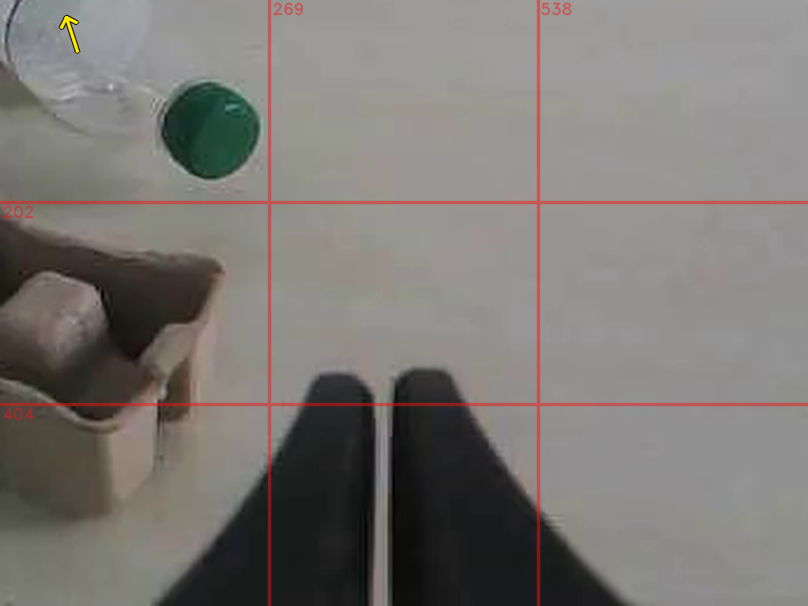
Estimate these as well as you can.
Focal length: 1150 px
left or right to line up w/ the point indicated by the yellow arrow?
left

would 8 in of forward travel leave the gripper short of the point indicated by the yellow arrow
yep

